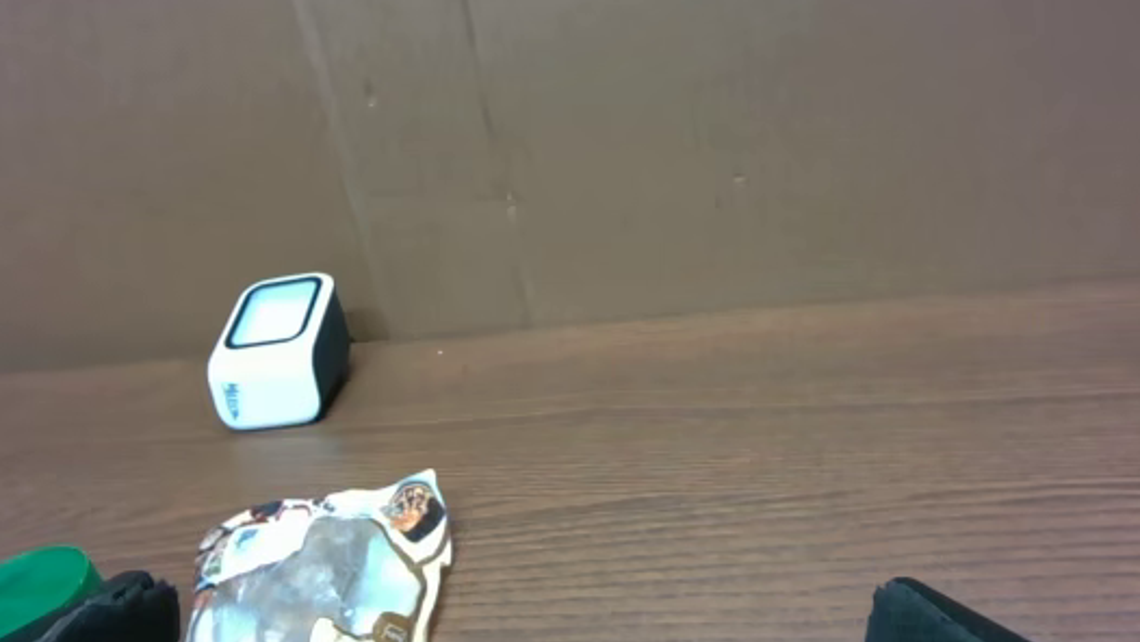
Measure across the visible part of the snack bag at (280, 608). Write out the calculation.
Real size ≈ 12.6 cm
Opposite edges: (193, 608), (432, 608)
Size in pixels = 432 - 193 = 239 px
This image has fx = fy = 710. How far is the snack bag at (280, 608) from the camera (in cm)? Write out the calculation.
Distance from the camera = focal length · real size / size in pixels = 710 · 12.6 / 239 = 37.4 cm
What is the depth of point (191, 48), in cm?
61.1
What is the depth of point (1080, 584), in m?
0.299
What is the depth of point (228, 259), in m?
0.707
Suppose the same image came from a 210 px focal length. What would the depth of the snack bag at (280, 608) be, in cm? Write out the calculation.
Distance from the camera = focal length · real size / size in pixels = 210 · 12.6 / 239 = 11.1 cm
